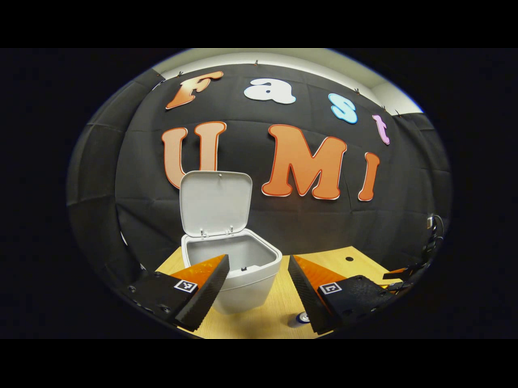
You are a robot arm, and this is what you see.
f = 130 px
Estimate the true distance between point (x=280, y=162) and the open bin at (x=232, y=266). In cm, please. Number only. 48.8
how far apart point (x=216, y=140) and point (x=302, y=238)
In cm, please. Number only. 60.7
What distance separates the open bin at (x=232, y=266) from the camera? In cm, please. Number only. 42.3
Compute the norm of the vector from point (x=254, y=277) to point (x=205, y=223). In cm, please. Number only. 21.9
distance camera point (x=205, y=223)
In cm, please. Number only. 34.7
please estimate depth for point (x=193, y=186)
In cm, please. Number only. 29.9
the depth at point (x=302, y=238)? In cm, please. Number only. 56.6
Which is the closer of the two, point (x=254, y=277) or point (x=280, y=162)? point (x=254, y=277)
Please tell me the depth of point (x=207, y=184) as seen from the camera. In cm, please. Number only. 32.1
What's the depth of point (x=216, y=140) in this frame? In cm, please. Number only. 43.5
